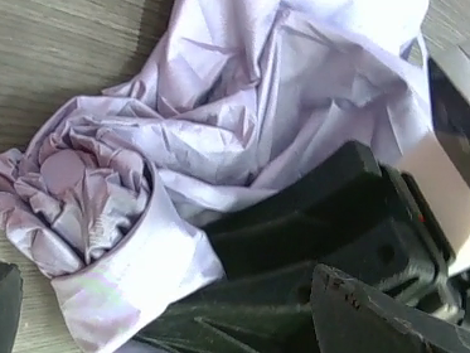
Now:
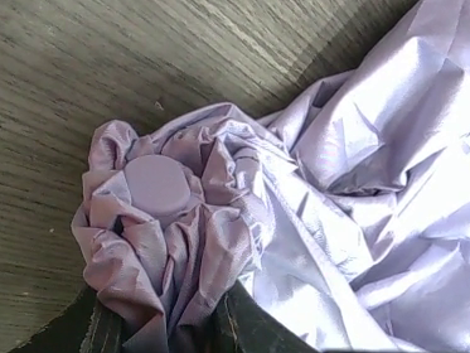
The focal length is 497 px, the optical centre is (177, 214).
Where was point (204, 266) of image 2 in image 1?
moved
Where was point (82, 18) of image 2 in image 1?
[68, 66]
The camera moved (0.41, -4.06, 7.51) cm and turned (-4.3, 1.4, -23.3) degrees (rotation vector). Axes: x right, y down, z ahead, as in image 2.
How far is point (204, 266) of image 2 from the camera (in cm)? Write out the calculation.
Match in image 1: it moved, so can't triangulate
Depth ≈ 11.5 cm
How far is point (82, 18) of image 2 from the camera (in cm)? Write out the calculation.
Match in image 1: (68, 66)
Lens distortion: small
With the camera's turn undone = (68, 66) rotated by (4.3, -1.4, 23.3) degrees = (130, -10)
Parallax in x = 130 - 82 = 48 px
Pixels from centre = 130 - 177 = -47 px
Depth = (focal length × move right - pixels from centre × move ahead) / parallax = (497 × 0.41 - (-47) × 7.51) / 48 = (203.77 - (-352.97)) / 48 = 556.74 / 48 = 11.6 cm
